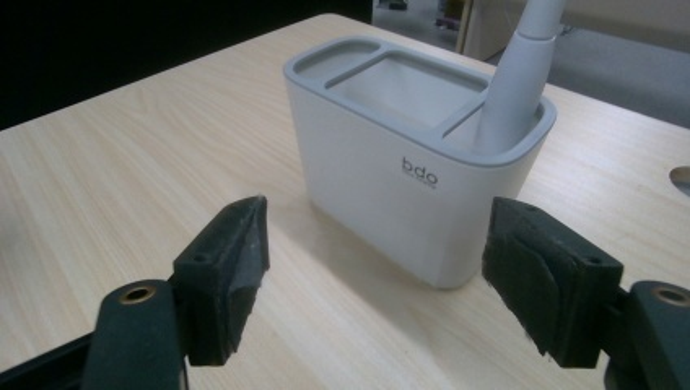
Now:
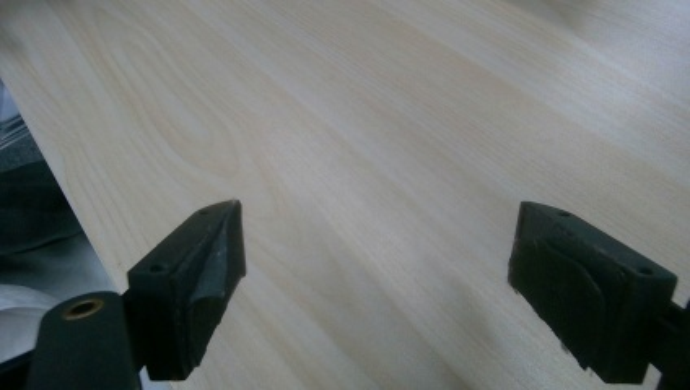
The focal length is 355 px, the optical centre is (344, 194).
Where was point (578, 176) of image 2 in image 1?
out of view
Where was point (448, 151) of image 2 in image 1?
out of view
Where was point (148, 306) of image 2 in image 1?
on the gripper
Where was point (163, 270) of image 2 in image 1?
on the gripper
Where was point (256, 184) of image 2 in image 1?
out of view
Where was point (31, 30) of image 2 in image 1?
out of view
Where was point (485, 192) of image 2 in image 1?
out of view
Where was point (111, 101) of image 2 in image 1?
out of view
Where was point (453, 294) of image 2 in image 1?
out of view
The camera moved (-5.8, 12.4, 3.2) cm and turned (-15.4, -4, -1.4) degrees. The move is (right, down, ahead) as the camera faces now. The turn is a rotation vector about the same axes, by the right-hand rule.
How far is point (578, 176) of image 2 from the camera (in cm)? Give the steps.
Match in image 1: out of view, so can't triangulate
Depth by eye: about 14.6 cm
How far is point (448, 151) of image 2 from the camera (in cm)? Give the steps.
Match in image 1: out of view, so can't triangulate
Depth by eye: about 15.6 cm
